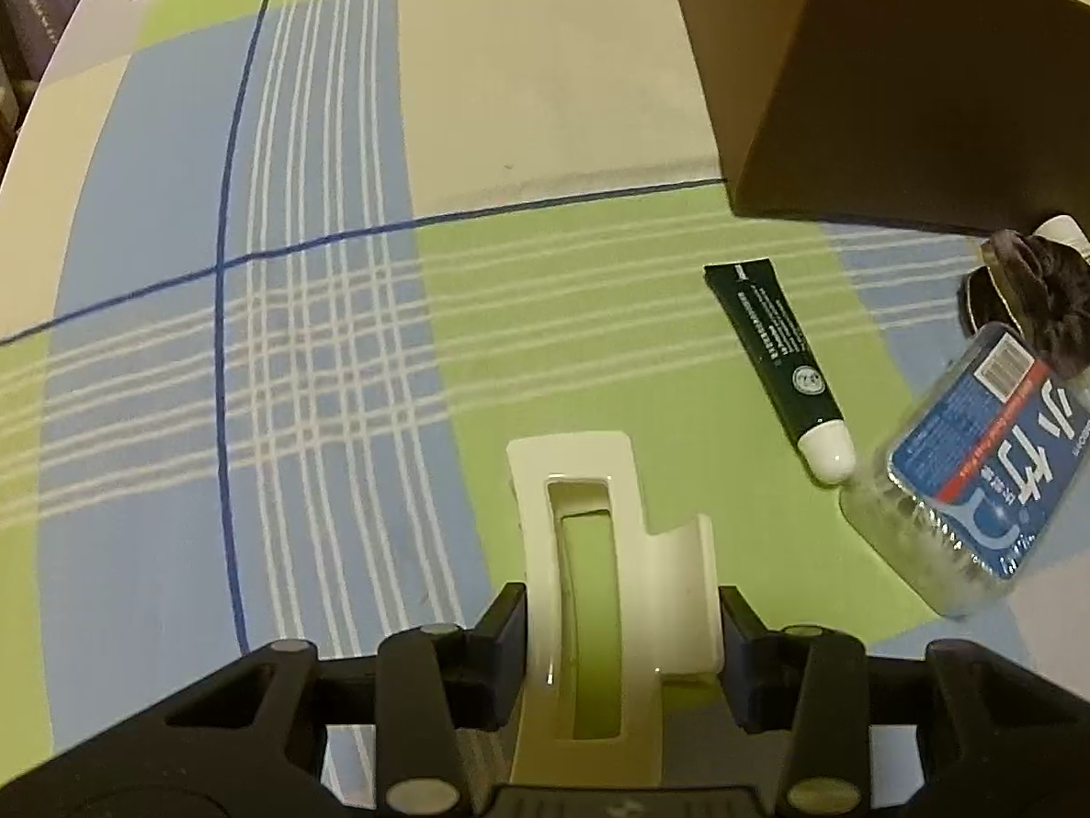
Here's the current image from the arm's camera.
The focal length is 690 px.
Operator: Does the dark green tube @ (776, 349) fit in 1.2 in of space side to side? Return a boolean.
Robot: true
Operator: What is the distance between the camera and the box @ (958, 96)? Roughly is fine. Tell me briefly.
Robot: Roughly 7 in from the viewpoint.
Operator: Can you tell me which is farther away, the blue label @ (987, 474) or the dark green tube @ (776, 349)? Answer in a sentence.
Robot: The dark green tube is more distant.
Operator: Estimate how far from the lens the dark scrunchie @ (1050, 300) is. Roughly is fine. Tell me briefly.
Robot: About 8 in.
